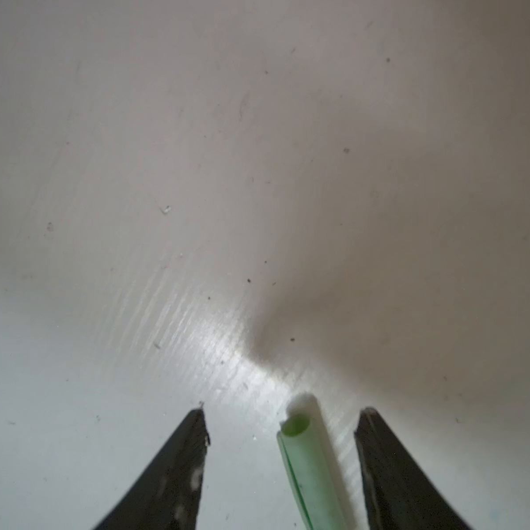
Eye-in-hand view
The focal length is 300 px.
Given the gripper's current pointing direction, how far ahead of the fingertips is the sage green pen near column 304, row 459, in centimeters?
The axial distance from the jaws to the sage green pen near column 304, row 459 is 0.8 cm.

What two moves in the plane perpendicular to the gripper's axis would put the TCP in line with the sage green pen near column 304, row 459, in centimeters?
To line the gripper up with the sage green pen near column 304, row 459 in its own frame, it should move 1.0 cm right and 2.9 cm down.

